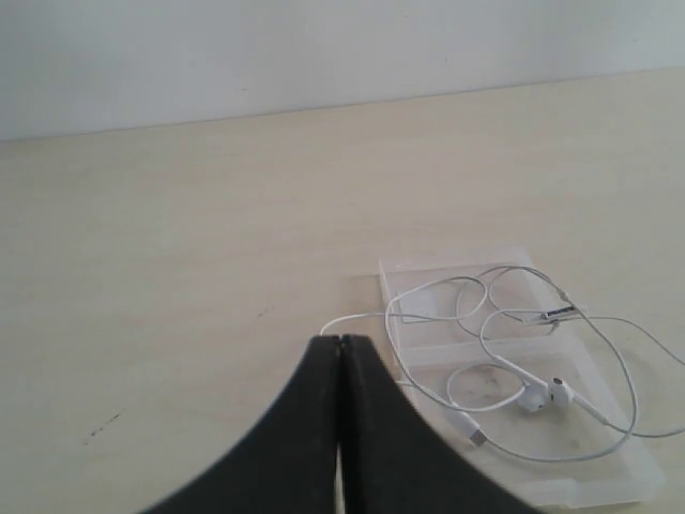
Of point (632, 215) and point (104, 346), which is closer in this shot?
point (104, 346)

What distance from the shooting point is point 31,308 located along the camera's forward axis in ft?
1.313

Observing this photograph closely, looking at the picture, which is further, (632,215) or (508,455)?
(632,215)

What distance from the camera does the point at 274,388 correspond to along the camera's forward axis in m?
0.323

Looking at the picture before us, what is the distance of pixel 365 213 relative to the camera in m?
0.472

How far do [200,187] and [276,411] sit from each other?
0.472m

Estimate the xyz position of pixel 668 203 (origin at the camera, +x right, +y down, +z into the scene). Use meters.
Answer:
(0.277, -0.024, 0.450)

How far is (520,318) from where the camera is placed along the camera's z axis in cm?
35.4

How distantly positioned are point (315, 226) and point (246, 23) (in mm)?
282

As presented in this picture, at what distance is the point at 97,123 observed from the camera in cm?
64.4

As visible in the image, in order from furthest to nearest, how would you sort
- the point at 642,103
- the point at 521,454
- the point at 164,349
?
the point at 642,103 → the point at 164,349 → the point at 521,454

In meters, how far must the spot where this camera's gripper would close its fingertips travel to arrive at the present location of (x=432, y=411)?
0.202

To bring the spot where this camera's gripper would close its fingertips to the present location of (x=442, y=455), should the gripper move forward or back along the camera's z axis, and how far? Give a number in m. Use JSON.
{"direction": "back", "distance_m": 0.047}

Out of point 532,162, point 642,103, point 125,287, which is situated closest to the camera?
point 125,287

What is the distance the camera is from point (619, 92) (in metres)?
0.647

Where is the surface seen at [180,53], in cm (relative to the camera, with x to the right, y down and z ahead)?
(-18.4, -20.6, 60.8)

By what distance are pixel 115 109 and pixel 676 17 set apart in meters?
0.707

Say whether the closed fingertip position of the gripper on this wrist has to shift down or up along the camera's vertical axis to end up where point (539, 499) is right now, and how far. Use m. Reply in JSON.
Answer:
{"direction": "down", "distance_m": 0.097}

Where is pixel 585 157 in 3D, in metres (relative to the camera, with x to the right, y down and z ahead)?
(0.242, -0.074, 0.524)

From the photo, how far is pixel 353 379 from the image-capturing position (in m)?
0.095

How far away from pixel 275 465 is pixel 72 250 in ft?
1.476

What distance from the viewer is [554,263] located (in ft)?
1.303

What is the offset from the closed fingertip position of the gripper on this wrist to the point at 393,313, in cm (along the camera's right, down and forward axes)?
(3.5, 2.4, 24.5)

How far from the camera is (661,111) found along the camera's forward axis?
1.949ft

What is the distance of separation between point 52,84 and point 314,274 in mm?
417

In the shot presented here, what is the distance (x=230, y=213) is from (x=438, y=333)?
0.764ft

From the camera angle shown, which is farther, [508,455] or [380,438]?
[508,455]
